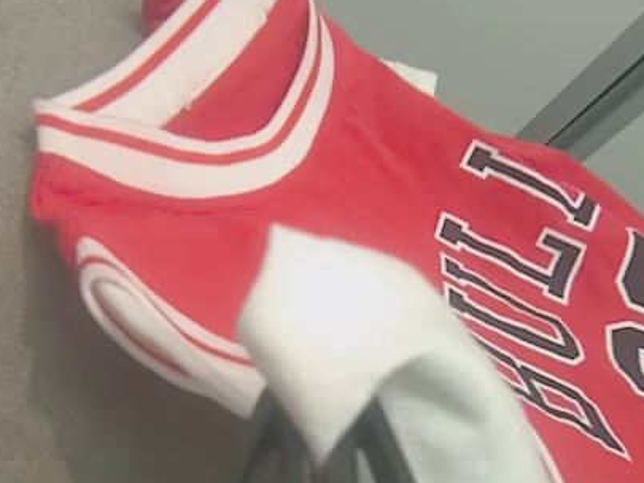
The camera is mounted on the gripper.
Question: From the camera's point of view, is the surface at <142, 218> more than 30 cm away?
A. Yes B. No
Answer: B

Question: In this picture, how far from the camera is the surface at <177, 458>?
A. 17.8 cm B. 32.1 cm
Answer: A

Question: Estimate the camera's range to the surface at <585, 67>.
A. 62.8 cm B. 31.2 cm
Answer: A

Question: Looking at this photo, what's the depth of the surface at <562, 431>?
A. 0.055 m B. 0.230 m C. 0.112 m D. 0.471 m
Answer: B

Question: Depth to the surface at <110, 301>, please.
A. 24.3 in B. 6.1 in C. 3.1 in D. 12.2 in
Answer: B

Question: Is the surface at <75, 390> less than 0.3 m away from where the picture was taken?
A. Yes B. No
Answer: A

